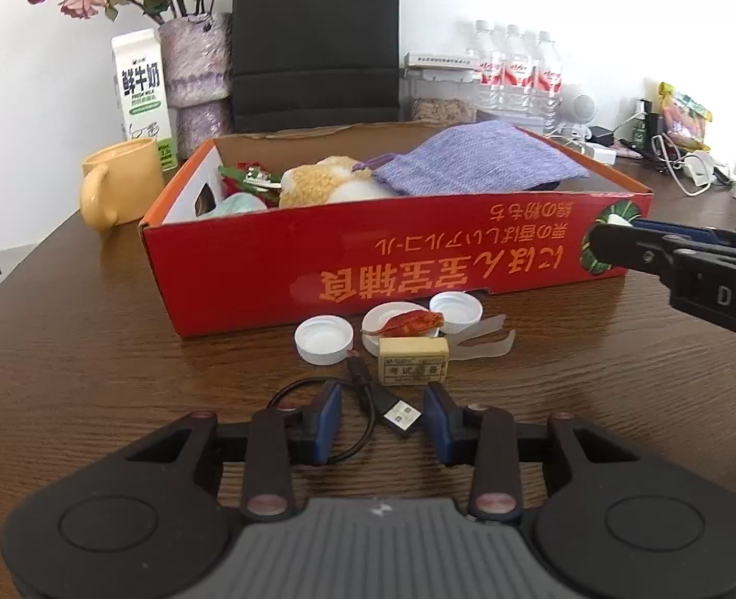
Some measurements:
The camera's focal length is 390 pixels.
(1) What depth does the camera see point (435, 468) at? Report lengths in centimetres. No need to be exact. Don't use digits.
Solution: Fourteen centimetres
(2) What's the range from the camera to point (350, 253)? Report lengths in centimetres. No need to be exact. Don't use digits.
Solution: Twenty centimetres
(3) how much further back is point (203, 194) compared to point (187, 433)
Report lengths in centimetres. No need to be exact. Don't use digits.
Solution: Nineteen centimetres
